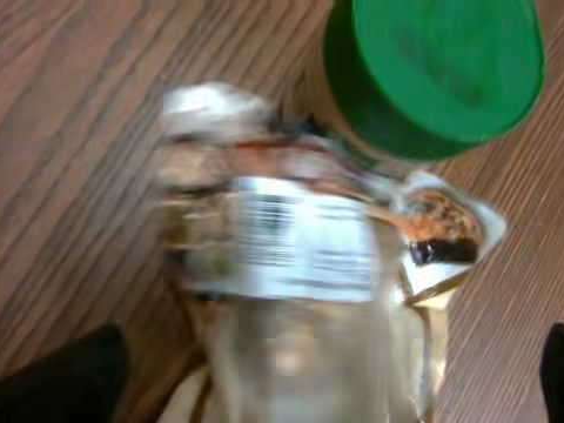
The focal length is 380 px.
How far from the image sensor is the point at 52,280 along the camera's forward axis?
0.153 meters

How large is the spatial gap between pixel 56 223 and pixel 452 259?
0.536 ft

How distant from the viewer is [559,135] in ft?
0.712

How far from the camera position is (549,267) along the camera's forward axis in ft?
0.672

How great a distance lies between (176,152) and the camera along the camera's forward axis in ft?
0.517

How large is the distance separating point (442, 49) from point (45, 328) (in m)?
0.168

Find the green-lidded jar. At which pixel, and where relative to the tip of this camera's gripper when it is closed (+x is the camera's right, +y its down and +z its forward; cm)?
(431,71), offset (3.4, -7.3, 0.8)

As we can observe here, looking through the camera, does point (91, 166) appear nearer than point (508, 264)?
Yes

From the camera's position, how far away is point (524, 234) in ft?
0.667

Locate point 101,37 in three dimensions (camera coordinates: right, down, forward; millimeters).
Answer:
(-75, -73, 167)

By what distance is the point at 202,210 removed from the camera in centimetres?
13.1

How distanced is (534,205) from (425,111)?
0.152 metres

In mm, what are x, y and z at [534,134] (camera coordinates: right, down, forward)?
(149, -46, 212)

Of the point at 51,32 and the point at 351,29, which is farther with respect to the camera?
the point at 51,32

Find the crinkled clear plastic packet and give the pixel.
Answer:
(289, 341)

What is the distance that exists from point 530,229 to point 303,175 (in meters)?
0.155

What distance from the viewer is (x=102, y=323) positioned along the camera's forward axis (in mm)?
155

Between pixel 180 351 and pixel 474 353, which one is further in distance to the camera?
pixel 474 353

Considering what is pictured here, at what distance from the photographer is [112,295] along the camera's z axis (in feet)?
0.513

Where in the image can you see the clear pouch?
(289, 246)
